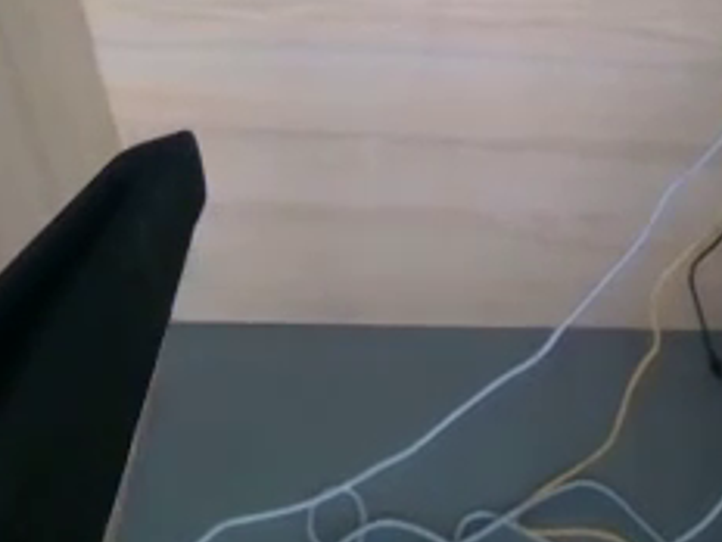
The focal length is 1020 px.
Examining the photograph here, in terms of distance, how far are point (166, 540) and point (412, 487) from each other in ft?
0.881

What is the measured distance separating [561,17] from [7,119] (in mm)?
484

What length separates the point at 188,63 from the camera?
1038 mm

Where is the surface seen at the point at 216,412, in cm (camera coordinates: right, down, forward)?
(-15.9, 16.6, 128.5)

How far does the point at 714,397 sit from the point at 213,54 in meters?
0.700

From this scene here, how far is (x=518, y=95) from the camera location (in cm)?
104.2

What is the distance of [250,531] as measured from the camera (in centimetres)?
119.9

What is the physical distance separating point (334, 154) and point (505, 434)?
1.267 feet

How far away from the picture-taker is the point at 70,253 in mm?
112

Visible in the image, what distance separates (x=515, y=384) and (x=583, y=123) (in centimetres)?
35.9

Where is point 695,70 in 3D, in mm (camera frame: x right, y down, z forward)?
(333, -196, 997)

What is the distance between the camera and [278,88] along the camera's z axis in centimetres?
105.5

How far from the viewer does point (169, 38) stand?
1016mm

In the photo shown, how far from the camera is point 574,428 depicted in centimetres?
122.6

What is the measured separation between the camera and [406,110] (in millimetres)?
1067

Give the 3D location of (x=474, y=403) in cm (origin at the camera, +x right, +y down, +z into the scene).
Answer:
(14.1, 16.0, 125.8)

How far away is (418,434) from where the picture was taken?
4.073 feet
